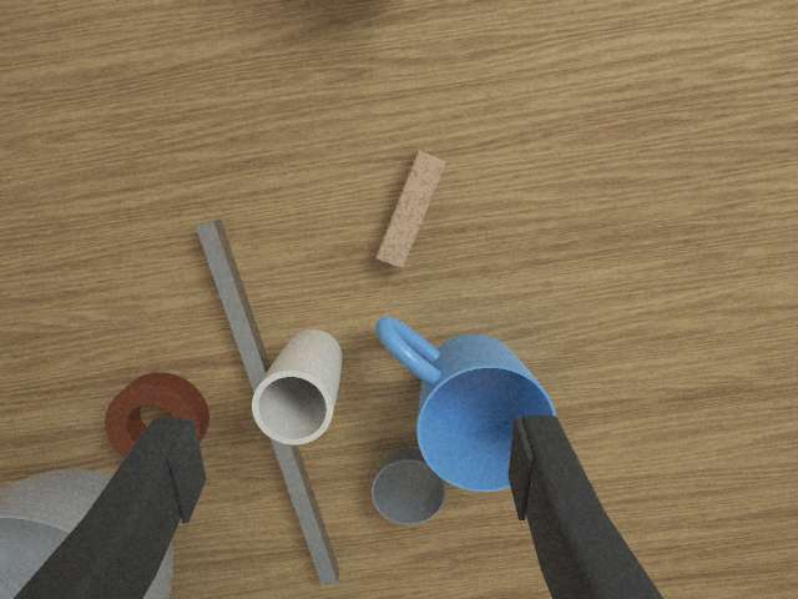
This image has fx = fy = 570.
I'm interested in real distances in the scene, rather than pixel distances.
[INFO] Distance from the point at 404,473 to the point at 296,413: 10.0 centimetres
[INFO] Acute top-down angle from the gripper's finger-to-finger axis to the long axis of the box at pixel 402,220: 68 deg
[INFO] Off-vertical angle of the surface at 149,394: 90 deg
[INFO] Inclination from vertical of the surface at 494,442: 5 deg
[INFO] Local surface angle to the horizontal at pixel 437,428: 85 deg
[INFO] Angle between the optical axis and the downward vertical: 15 deg
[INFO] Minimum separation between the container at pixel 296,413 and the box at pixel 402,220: 5.9 centimetres
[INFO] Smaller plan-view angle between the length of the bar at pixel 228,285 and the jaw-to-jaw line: 76 deg
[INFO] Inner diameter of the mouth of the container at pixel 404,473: 4.6 centimetres
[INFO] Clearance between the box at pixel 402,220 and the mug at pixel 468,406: 2.9 centimetres
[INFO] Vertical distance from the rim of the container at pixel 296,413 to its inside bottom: 7.1 centimetres
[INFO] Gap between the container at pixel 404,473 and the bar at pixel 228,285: 4.2 centimetres
